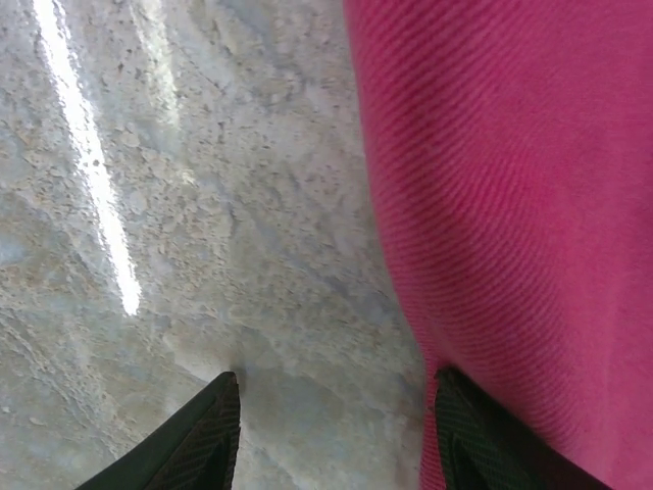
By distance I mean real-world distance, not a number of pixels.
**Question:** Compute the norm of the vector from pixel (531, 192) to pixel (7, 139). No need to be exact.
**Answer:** 4 inches.

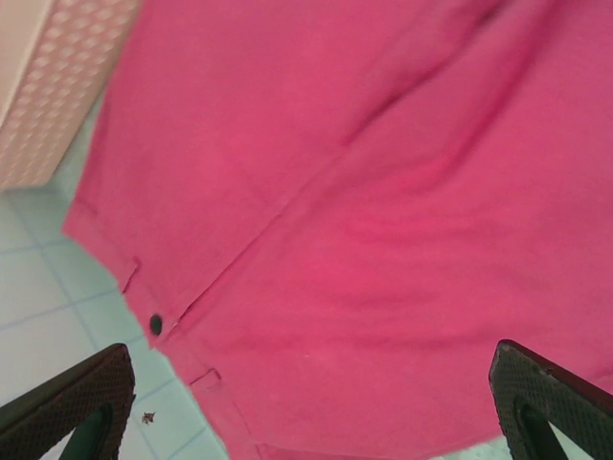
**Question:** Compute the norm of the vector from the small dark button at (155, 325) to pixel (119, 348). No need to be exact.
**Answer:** 13 inches.

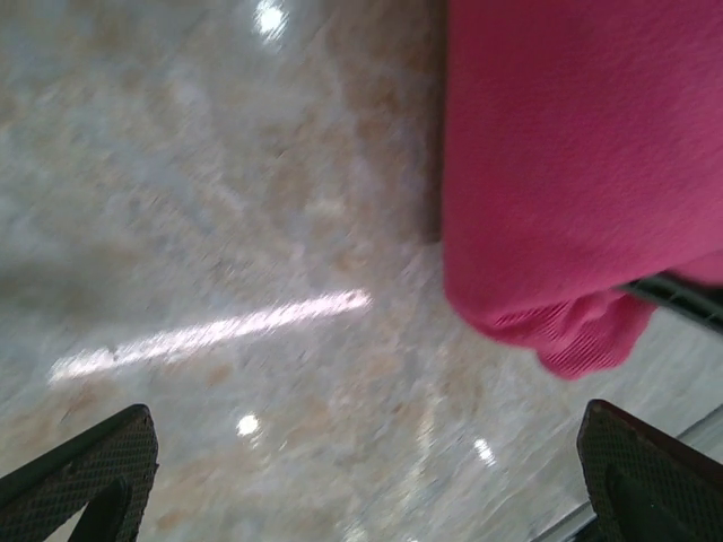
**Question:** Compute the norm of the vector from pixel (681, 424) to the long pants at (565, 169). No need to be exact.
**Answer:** 20 inches.

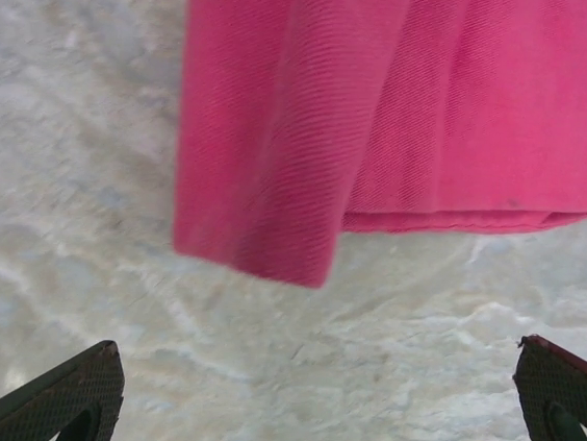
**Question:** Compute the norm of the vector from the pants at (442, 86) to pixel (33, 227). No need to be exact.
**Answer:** 8 inches.

